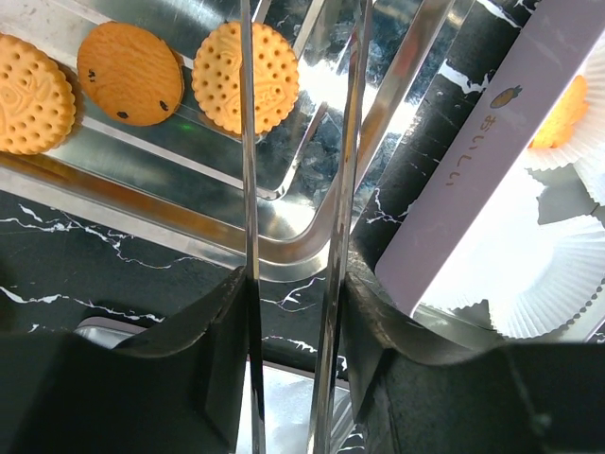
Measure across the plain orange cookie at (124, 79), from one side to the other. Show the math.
Actual size ≈ 4.0 cm
Opposite edges: (99, 105), (163, 41)
Size in the image = √((163 − 99)² + (105 − 41)²) = 91 px
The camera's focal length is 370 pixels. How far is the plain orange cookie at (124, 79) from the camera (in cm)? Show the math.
Depth = focal length × actual size / size in the image = 370 × 4.0 / 91 = 16.3 cm
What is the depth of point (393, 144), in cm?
18.8
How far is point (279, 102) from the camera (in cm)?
17.1
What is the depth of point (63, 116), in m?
0.159
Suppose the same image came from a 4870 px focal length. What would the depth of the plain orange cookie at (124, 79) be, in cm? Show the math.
Depth = focal length × actual size / size in the image = 4870 × 4.0 / 91 = 214.1 cm
